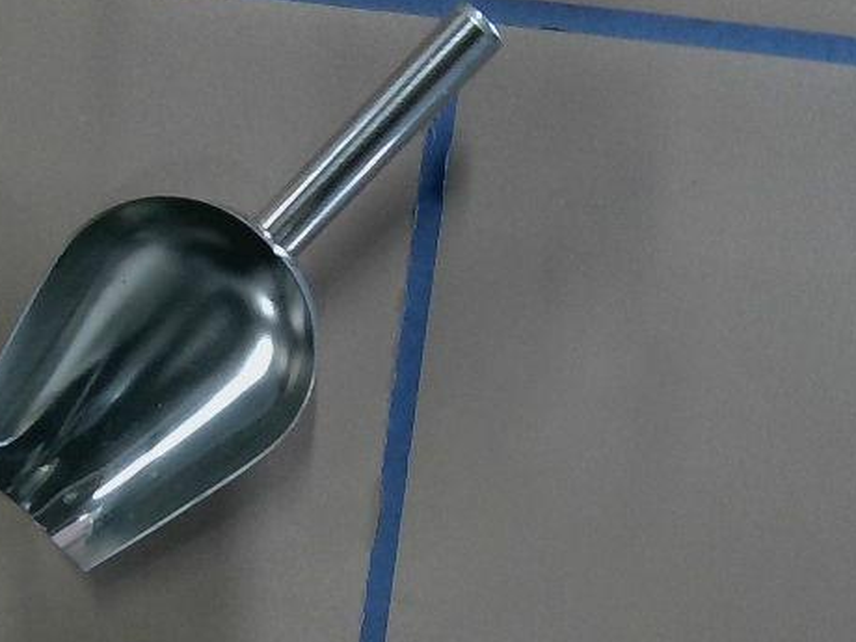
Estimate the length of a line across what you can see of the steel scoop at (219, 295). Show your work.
Real span ≈ 22.0 cm
Edges: (13, 502), (492, 23)
Span in pixels = √((492 - 13)² + (502 - 23)²) = 677 px
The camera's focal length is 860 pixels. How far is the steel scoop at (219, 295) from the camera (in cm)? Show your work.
Depth = focal length · real span / span in pixels = 860 · 22.0 / 677 = 27.9 cm
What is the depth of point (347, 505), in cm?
31.4
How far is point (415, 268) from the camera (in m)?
0.30
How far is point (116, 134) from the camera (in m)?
0.30
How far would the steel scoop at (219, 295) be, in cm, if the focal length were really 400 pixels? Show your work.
Depth = focal length · real span / span in pixels = 400 · 22.0 / 677 = 13.0 cm
